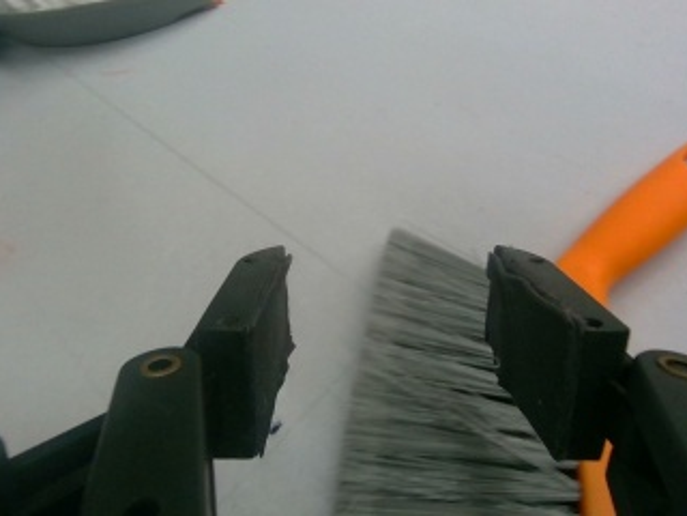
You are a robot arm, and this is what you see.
**At what distance from the camera does the handle at (666, 198) appear?
1: 26.8 centimeters
2: 18.1 centimeters
3: 12.2 centimeters**
2: 18.1 centimeters

**Given 11 centimeters, is the bristles at (430, 396) nearer the camera than that?
1: No
2: Yes**
1: No

**Is pixel (391, 454) set back farther from the camera than pixel (666, 69)?
1: Yes
2: No**
2: No

**Judge whether pixel (627, 231) lies more than 28 centimeters away from the camera.
1: No
2: Yes**
1: No

**Estimate how far from the lens pixel (114, 74) is.
1: 29.2 centimeters
2: 17.2 centimeters**
1: 29.2 centimeters

**From the camera, how far is pixel (514, 222)?
1: 38.3 centimeters
2: 19.4 centimeters**
2: 19.4 centimeters

